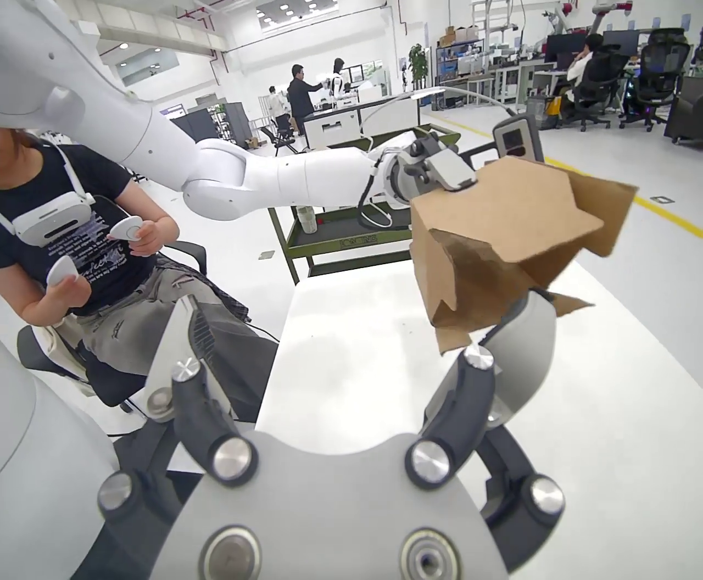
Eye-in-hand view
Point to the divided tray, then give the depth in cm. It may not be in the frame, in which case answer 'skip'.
skip
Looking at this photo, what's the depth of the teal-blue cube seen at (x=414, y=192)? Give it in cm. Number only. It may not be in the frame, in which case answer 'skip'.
skip
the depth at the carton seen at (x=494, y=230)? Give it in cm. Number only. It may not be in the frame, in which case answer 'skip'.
13.6
